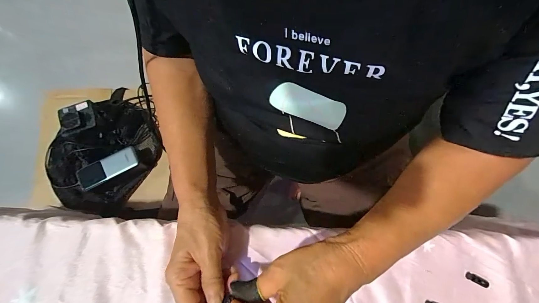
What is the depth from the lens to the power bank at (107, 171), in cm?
53.8
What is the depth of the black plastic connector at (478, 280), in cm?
31.1
